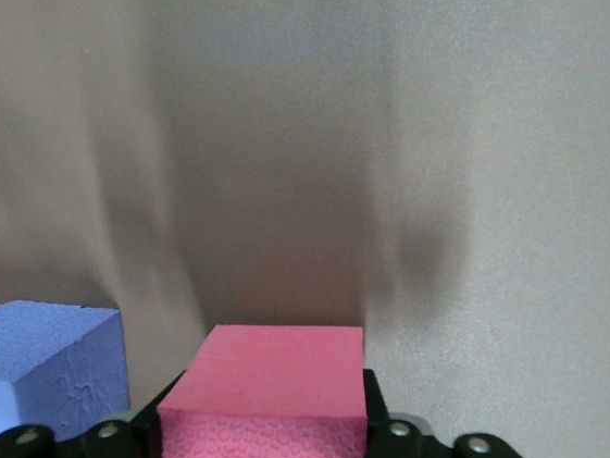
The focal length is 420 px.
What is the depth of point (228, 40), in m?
0.154
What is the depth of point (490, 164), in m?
0.148
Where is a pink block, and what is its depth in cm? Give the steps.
Location: (264, 420)
Edges: (159, 412), (365, 412)
Size in the image = 365 − 159 = 206 px
Physical size ≈ 5.9 cm
Distance = focal length × physical size ÷ size in the image = 420 × 5.9 ÷ 206 = 12.0 cm
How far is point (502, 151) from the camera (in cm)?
14.6
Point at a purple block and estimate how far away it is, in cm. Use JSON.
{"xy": [45, 363], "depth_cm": 15.0}
